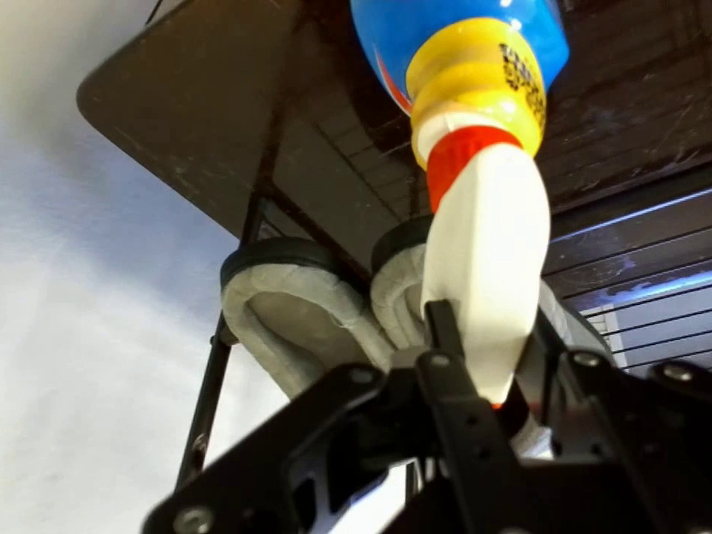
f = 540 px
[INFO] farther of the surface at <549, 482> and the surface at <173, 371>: The surface at <173, 371>.
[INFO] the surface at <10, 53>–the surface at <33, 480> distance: 484 millimetres.
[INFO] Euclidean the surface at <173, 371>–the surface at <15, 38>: 447 millimetres.
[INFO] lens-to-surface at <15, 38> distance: 677 millimetres.
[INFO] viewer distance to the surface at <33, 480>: 574 millimetres.
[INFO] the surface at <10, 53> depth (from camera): 666 millimetres.
